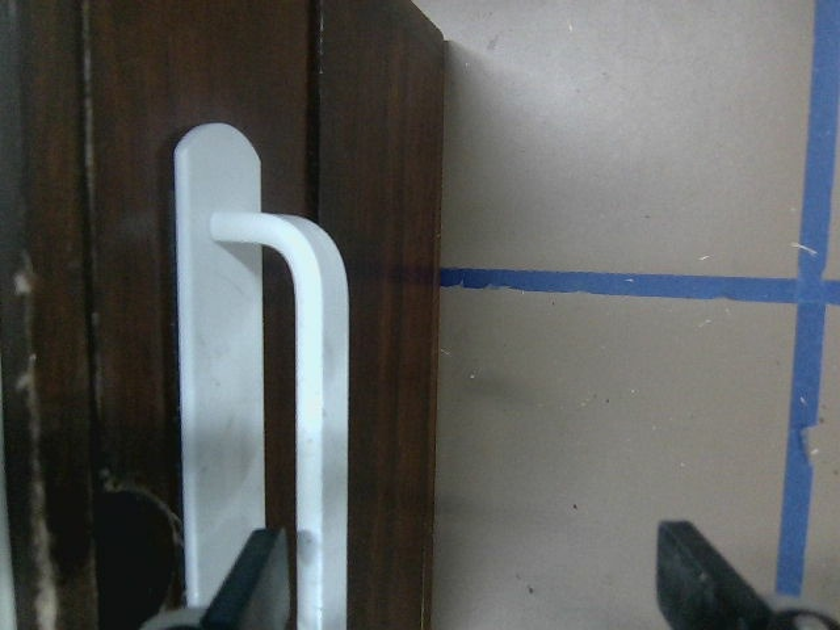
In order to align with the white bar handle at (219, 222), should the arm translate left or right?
Left.
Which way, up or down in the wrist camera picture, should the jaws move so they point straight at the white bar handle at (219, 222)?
Up.
